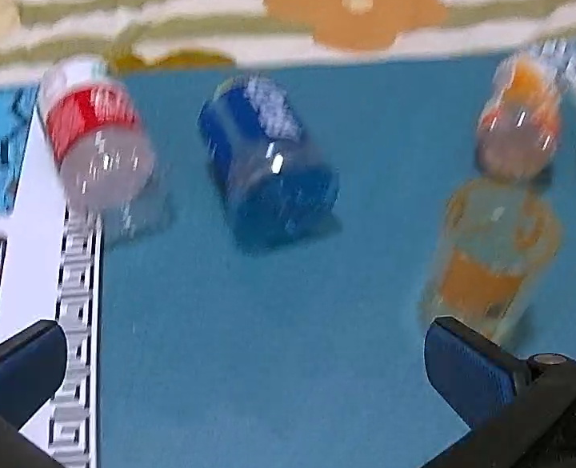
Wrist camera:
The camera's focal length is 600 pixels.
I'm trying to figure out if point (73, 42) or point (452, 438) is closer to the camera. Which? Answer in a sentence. Point (452, 438) sits closer.
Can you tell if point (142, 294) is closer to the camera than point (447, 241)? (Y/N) N.
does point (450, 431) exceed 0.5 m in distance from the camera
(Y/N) N.
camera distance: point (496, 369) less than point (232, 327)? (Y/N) Y.
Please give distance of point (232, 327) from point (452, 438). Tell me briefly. Around 0.132 m, point to point.
